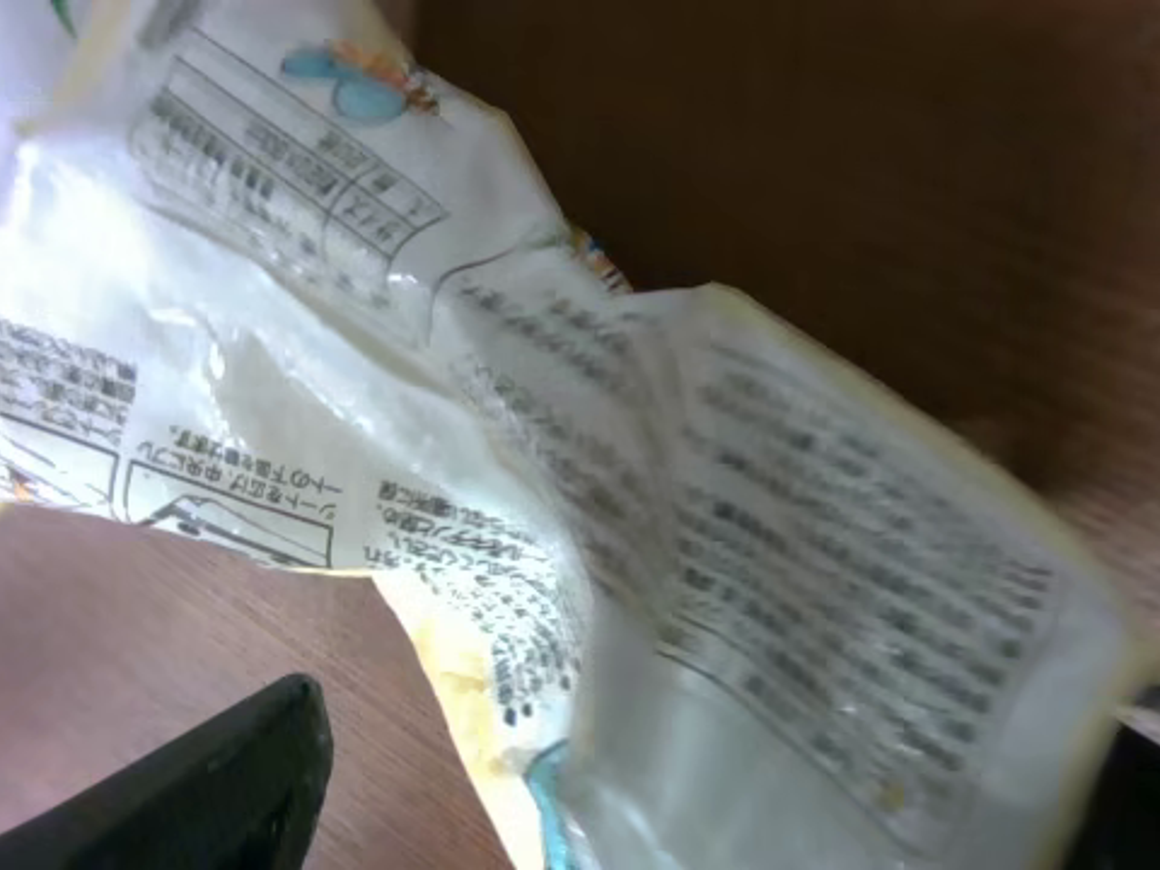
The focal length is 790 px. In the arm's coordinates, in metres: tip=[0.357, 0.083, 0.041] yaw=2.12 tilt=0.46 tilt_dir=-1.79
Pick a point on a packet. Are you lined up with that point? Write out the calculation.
Packet: pixel (909, 619)
Spot straight below the gripper: (759, 593)
Offset right in the image ≈ 0.028 m
Offset up in the image ≈ 0.018 m, after correcting for the viewing angle (in raw pixels, the point is below the landing spot)
Image right, in the arm's axes = (cos(yaw), sin(yaw)) = (cos(2.12), sin(2.12)) = (-0.522, 0.853)
Image up, in the arm's axes = (-sin(yaw), cos(yaw)) = (-0.853, -0.522)
Move = offset right × image right + offset up × image up = 0.028 × (-0.522, 0.853) + 0.018 × (-0.853, -0.522) = (-0.030, 0.014) m
Target = tip + move = (0.357, 0.083) + (-0.030, 0.014) = (0.327, 0.097) m
Length of the move = √((-0.030)² + 0.014²) = 0.033 m
Lined up (within 0.02 m)? 0.033 ≥ 0.02, so no
